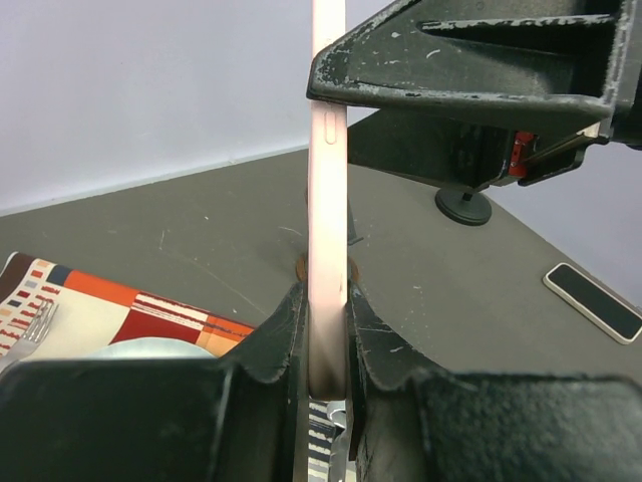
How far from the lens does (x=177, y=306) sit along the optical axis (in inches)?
19.12

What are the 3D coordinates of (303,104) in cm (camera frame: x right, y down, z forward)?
(-4.6, -27.7, 79.5)

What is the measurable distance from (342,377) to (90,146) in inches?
25.20

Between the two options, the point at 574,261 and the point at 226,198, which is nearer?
the point at 226,198

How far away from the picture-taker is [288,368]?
7.1cm

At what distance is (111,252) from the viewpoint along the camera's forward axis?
1.787 ft

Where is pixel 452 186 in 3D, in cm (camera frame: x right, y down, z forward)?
(6.8, -3.0, 21.1)

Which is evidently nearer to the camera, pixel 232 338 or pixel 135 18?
pixel 232 338

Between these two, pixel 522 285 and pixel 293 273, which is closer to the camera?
pixel 293 273

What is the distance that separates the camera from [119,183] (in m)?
0.66

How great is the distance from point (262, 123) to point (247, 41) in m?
0.16

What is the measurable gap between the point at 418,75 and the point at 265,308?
44.8cm

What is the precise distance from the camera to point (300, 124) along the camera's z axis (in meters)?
0.82

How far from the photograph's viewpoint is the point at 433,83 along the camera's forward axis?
4.40 inches

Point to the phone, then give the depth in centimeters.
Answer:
[328, 181], 12.1 centimeters

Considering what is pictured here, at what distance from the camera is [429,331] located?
0.55 metres

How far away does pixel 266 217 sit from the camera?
0.66m

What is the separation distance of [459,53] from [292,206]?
0.58m
